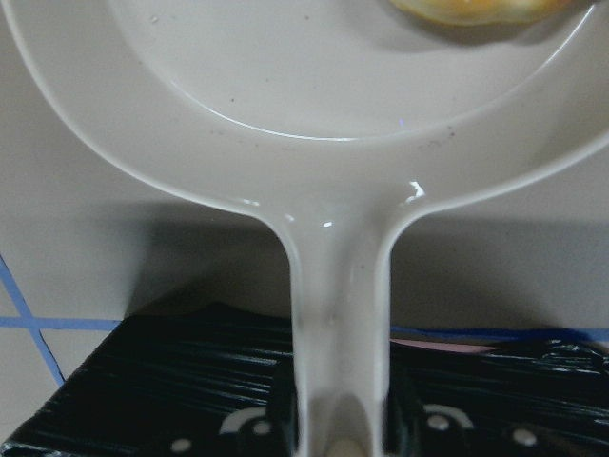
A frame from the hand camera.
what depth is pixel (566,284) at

9.2 in

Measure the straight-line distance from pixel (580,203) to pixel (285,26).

6.3 in

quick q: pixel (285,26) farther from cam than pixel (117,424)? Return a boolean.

false

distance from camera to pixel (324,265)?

6.0 in

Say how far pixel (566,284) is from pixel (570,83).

4.5 in

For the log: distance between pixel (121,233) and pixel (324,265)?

6.3 in

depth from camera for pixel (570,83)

6.6 in

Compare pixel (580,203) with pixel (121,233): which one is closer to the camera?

pixel (580,203)

